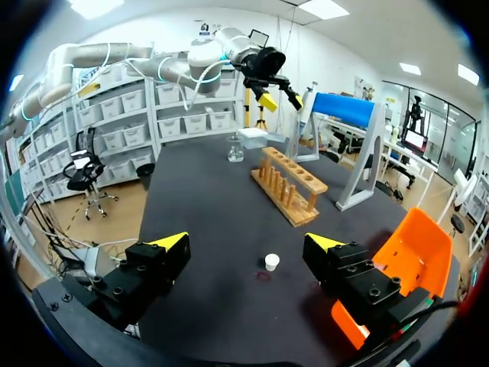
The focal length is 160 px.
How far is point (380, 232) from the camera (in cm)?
26.4
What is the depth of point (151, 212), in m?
0.34
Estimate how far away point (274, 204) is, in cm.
38.0
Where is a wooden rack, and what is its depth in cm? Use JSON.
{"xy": [298, 209], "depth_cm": 34.0}
